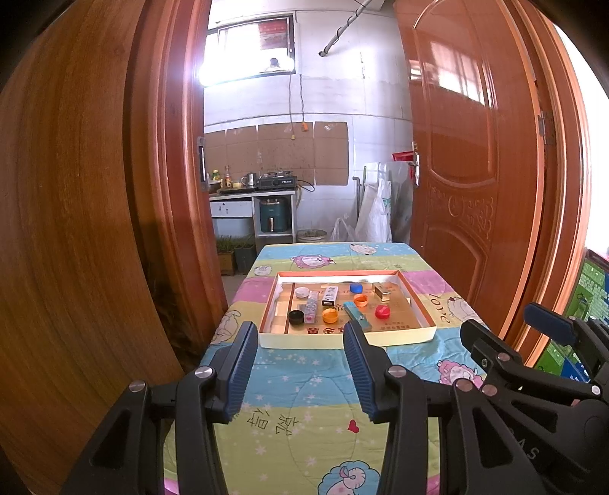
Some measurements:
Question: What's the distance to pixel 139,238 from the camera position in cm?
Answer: 28.3 cm.

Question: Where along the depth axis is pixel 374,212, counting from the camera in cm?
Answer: 158.9 cm.

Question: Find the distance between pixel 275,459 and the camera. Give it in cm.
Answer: 19.0 cm.

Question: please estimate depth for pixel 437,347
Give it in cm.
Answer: 32.3 cm.

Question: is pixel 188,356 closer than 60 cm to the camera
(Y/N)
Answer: Y.

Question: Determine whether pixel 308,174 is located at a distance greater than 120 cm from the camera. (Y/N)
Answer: Y.

